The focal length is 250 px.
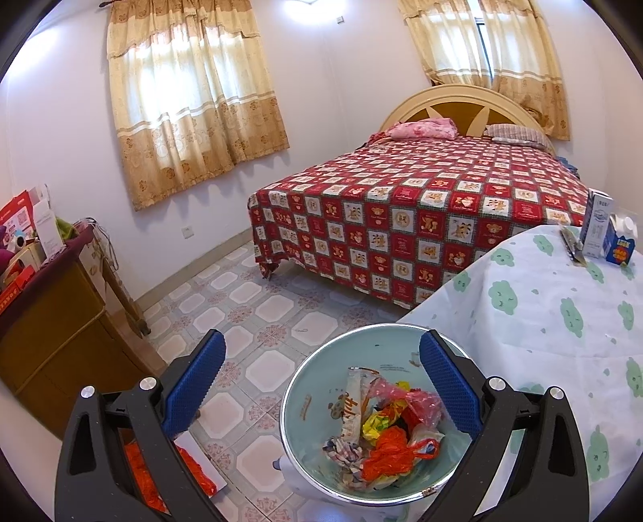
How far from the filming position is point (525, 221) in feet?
1.555

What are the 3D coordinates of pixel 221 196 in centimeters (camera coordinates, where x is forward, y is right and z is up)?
(192.2, -85.1, 57.6)

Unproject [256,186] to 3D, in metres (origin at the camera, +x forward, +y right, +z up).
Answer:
(2.170, -0.606, 0.725)

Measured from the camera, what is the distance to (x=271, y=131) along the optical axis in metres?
2.063

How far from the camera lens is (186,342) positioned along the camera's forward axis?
121.7cm

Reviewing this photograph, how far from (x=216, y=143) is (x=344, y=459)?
2.070m

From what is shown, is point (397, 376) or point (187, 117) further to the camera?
point (187, 117)

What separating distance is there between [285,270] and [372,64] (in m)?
2.480

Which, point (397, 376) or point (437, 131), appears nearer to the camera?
point (397, 376)

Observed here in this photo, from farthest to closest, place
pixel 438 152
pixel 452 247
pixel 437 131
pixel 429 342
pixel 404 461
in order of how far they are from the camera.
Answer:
pixel 437 131 > pixel 438 152 > pixel 452 247 > pixel 404 461 > pixel 429 342

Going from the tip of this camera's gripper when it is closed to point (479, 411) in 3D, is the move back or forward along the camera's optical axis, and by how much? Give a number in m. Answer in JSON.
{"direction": "back", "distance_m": 0.073}

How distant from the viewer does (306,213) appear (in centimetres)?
104.7

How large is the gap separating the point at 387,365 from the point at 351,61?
3.172m

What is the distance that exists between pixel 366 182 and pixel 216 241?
5.095 feet

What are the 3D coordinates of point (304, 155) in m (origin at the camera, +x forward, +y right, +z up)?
(2.493, -0.184, 1.177)

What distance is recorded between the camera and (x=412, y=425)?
29.1 centimetres

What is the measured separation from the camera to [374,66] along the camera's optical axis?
209.2 centimetres

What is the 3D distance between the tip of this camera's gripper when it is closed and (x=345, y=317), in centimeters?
107.7

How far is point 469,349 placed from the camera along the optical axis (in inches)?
10.37

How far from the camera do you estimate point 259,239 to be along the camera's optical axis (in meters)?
1.384

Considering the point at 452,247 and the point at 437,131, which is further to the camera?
the point at 437,131

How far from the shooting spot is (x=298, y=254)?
1.255m

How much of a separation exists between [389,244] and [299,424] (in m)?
0.703

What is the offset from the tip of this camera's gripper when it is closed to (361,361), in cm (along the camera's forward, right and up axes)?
(20.1, 5.7, -10.5)

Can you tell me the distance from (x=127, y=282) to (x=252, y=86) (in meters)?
1.990

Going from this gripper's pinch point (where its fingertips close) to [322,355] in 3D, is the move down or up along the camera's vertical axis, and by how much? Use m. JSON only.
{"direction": "down", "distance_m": 0.078}

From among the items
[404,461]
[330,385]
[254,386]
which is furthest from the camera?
[254,386]
